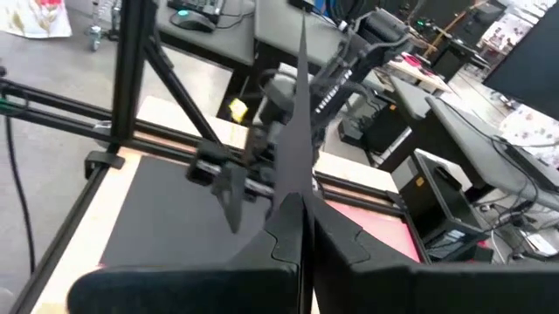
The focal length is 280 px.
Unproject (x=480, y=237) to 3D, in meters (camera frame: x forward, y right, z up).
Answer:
(1.196, 0.864, -0.343)

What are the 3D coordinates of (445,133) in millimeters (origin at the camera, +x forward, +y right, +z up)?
(976, 582, 84)

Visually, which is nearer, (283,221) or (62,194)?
(283,221)

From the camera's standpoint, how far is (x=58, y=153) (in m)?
1.362

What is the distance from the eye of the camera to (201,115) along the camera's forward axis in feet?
1.778

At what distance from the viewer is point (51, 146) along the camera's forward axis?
137.2 centimetres

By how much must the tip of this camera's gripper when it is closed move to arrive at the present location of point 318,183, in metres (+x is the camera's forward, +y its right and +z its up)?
(0.606, 0.091, -0.048)

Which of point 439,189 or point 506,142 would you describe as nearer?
point 506,142

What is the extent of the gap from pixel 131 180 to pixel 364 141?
2.320 meters

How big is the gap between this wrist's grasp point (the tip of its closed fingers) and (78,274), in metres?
0.425

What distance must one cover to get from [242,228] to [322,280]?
1.608 feet

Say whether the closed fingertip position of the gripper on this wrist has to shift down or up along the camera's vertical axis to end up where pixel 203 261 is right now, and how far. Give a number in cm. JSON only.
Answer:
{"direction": "down", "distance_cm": 15.6}

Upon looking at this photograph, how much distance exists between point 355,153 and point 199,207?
83.91 inches

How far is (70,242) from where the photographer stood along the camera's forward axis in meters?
0.411

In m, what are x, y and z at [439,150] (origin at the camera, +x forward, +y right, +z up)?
(1.070, 0.614, 0.026)

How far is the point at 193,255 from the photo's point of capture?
0.474 meters

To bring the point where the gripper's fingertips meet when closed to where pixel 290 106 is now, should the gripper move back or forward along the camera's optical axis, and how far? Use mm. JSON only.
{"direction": "forward", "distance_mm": 284}

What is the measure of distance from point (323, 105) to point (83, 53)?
209.3 centimetres

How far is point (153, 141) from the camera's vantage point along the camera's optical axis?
1.947ft

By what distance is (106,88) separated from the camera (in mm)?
1766

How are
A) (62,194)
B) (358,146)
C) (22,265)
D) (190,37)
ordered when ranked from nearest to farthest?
1. (190,37)
2. (22,265)
3. (62,194)
4. (358,146)

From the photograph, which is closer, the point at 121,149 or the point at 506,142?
the point at 121,149

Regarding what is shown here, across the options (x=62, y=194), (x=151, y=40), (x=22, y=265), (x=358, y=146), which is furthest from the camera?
(x=358, y=146)

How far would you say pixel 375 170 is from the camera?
0.897 metres

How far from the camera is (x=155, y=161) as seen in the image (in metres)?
0.574

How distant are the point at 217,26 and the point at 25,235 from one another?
1.072m

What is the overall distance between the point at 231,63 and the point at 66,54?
1.647 m
